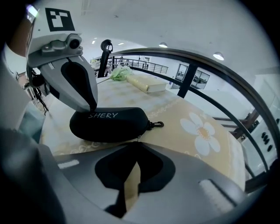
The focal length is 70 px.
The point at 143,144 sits 0.10 m from the camera.
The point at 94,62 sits 1.08 m from the camera.
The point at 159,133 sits 0.15 m from the camera.
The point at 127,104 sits 0.22 m from the camera.
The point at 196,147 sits 0.12 m from the camera.
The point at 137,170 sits 0.09 m from the camera.
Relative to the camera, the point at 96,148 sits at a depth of 0.10 m.
